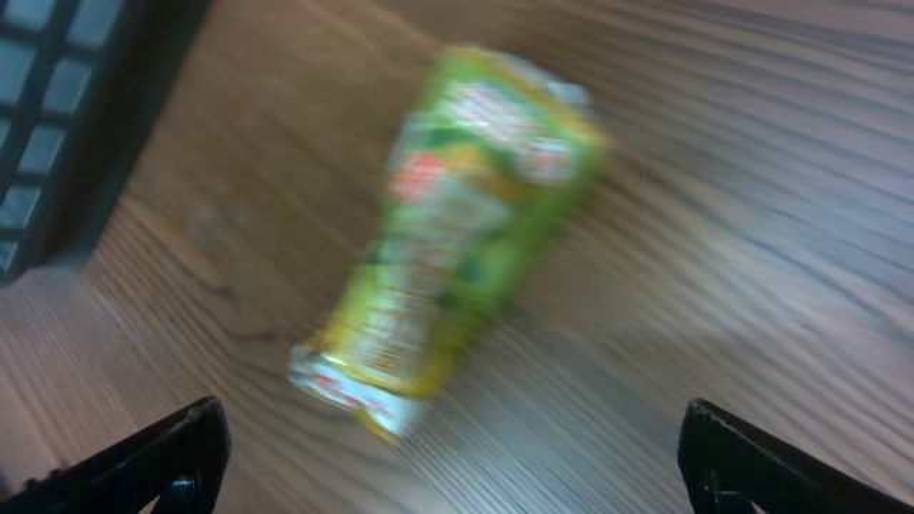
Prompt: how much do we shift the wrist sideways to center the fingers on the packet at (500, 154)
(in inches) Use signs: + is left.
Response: -0.5

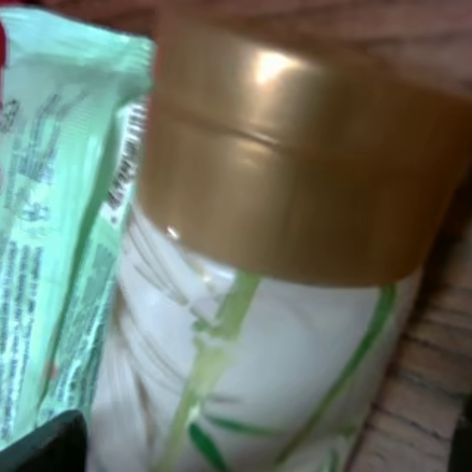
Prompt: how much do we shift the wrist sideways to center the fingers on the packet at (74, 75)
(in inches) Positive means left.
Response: 1.9

